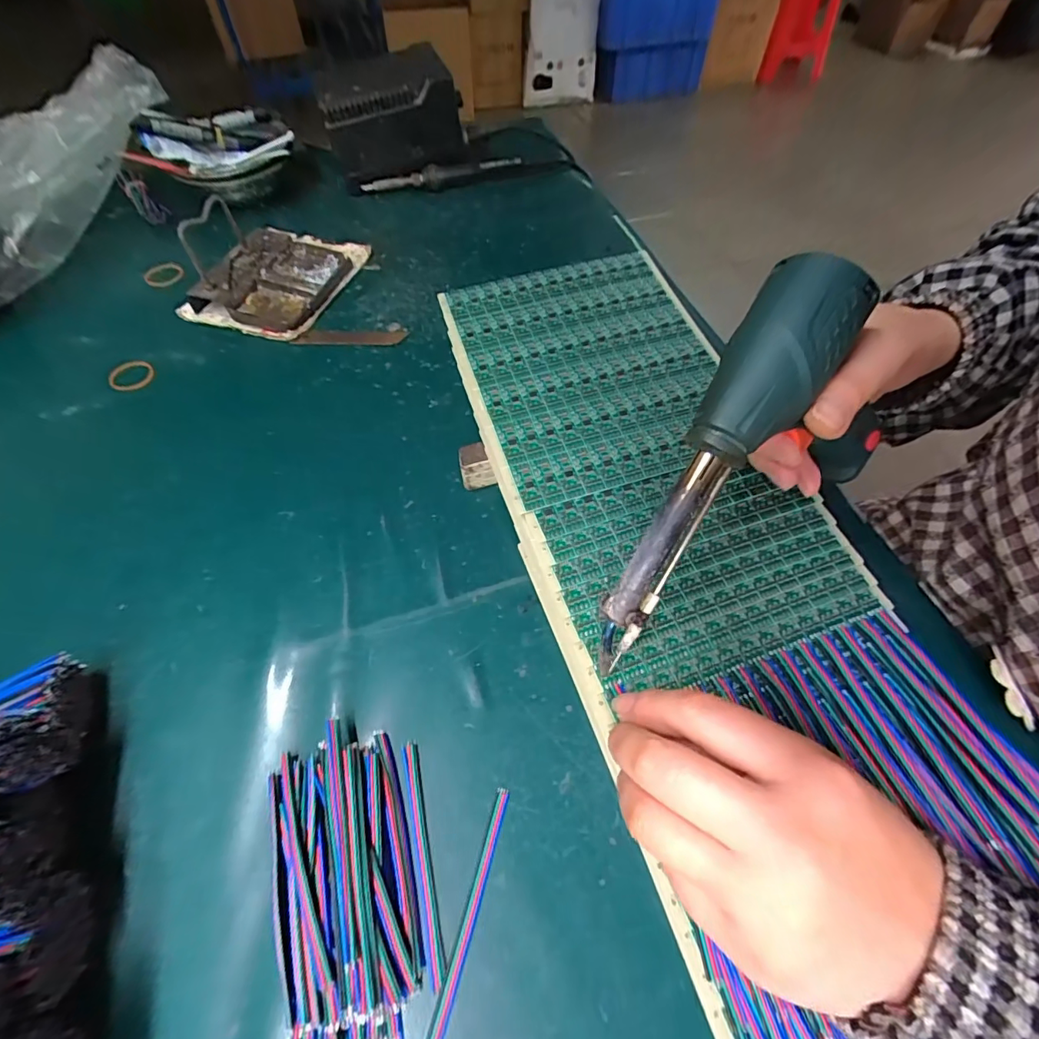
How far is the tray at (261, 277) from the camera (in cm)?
44.4
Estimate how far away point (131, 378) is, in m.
0.400
